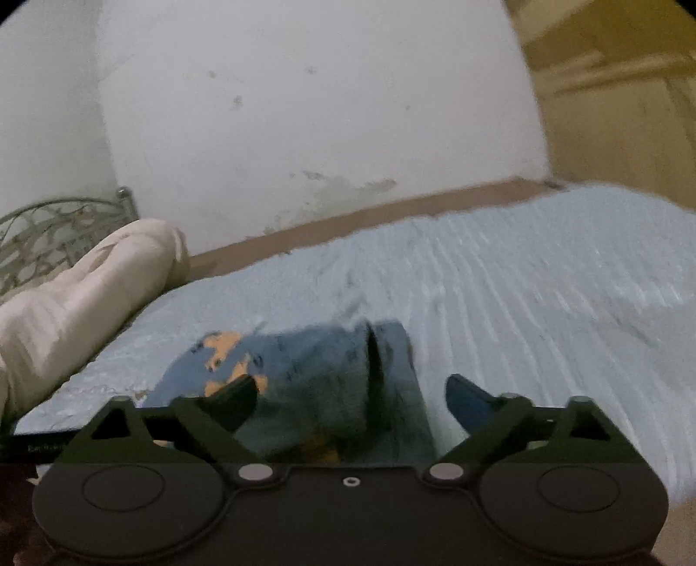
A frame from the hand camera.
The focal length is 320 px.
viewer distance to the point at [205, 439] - 66 mm
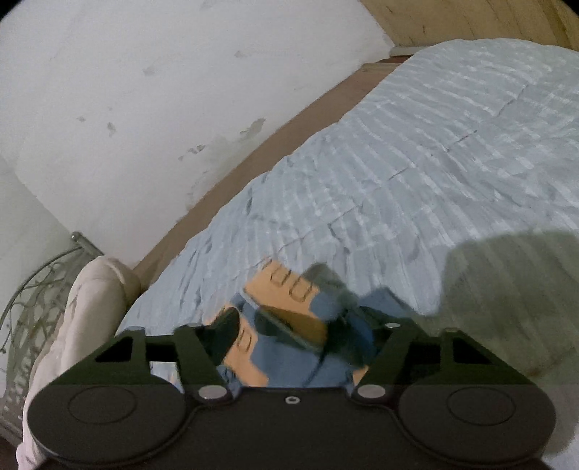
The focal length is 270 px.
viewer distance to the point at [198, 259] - 502 mm
